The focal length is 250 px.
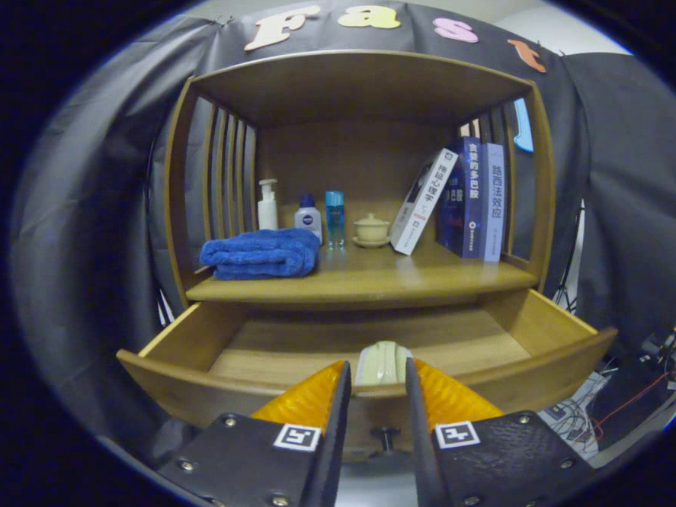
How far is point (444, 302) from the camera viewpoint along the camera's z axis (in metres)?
0.447

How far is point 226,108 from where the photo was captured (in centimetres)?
38.5

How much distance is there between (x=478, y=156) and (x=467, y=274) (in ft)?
0.822

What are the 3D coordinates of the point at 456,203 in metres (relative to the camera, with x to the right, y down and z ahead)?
(0.227, -0.115, 0.439)

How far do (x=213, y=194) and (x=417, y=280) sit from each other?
0.402m

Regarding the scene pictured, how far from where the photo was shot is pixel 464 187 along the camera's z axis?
39.4 cm

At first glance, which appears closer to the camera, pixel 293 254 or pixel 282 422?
pixel 282 422

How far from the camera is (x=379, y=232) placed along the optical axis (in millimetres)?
521

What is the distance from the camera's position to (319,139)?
0.579 m

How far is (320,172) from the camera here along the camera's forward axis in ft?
1.979

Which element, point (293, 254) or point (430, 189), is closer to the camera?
point (293, 254)

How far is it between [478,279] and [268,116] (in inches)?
22.88

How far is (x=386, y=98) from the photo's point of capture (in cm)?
40.4

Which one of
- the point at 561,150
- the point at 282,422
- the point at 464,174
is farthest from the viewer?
the point at 561,150

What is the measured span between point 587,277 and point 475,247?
811 mm

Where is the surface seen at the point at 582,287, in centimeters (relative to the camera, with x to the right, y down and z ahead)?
(102.5, 14.8, 66.5)

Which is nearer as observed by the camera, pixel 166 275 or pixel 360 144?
pixel 360 144

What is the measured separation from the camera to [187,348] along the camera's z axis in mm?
263

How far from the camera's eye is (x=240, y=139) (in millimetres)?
486

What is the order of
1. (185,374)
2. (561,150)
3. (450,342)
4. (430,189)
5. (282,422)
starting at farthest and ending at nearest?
(561,150) → (430,189) → (450,342) → (185,374) → (282,422)

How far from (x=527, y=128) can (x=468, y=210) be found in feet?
1.878

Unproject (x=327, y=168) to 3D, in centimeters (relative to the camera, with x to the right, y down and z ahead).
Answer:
(-3.3, -24.7, 59.9)

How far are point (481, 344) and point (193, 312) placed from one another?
420mm
